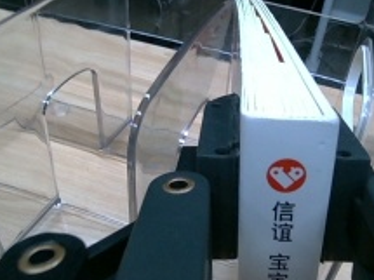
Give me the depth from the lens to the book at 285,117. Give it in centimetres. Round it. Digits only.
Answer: 7
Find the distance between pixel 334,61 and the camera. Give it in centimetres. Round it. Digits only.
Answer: 21
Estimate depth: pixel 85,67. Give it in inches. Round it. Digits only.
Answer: 9
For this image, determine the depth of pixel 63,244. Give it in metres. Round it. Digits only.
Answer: 0.07
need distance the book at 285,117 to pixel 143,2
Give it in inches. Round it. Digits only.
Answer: 8
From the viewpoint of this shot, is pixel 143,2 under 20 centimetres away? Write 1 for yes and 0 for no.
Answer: 0
